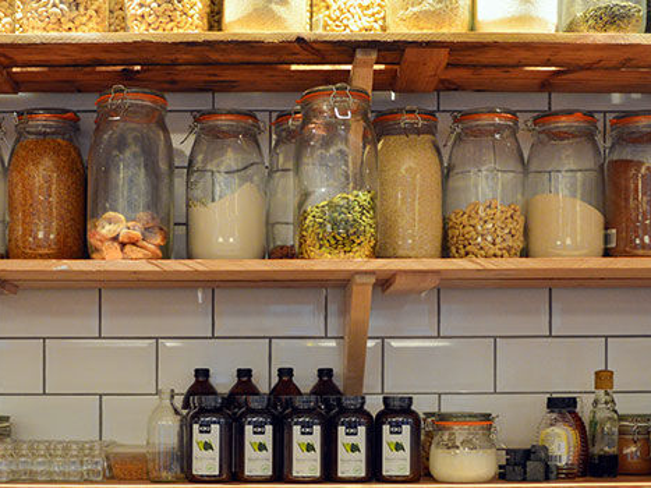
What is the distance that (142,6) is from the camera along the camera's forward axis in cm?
201

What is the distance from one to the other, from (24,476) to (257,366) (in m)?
0.50

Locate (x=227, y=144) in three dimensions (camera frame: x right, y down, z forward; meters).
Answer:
(-0.17, -0.18, 2.12)

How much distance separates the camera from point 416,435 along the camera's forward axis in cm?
205

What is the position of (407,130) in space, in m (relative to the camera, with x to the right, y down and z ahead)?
(0.14, -0.20, 2.13)

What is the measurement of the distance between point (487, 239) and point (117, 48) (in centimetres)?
71

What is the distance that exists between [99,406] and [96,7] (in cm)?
76

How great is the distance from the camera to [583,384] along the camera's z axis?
2353mm

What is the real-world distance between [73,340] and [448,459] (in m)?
0.75

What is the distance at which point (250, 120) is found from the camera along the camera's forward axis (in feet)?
6.98

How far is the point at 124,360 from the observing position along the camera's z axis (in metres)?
2.28

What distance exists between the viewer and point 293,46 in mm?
1999

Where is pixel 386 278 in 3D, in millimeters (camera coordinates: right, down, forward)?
(105, 59, 2077)

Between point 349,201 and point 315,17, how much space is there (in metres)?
0.34

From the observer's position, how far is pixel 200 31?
201 cm

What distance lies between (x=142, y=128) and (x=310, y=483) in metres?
0.68

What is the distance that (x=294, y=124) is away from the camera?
7.05 feet

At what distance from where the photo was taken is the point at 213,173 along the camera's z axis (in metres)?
2.10

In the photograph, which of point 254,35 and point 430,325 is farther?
point 430,325
